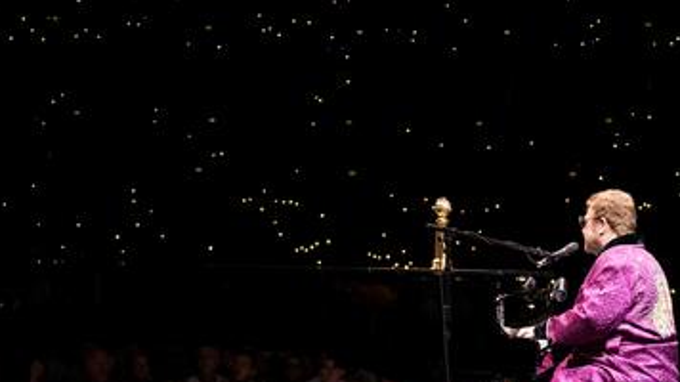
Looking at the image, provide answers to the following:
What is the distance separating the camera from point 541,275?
14.0 ft

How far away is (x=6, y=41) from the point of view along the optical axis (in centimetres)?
733

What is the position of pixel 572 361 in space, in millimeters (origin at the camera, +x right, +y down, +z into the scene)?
(988, 728, 4152)

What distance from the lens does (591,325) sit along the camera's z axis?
3910mm

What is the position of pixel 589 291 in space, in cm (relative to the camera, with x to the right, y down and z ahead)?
(101, 41, 395)

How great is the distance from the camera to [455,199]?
7.95 m

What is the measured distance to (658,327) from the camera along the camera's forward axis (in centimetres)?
397

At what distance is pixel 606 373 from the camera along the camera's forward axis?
12.9 ft

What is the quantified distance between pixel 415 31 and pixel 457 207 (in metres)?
1.48

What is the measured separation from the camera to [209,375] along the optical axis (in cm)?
668

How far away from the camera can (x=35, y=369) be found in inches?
258

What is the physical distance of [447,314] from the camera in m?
4.24

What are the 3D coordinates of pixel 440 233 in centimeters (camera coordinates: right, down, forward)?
(44, 19, 432)
